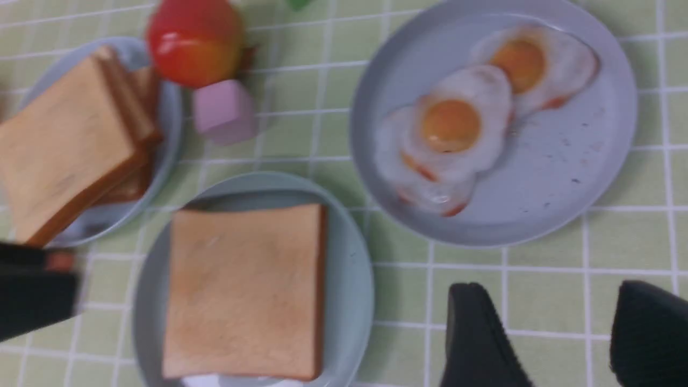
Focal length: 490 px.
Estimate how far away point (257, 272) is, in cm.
34.7
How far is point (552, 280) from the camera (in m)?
0.31
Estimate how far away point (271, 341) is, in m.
0.33
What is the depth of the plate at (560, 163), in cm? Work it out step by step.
Physical size ≈ 18.6 cm
Edge pixels: (350, 123), (635, 123)
Size in pixels = 635 - 350 = 285 px
Depth = focal length · physical size / size in pixels = 490 · 18.6 / 285 = 32.0 cm
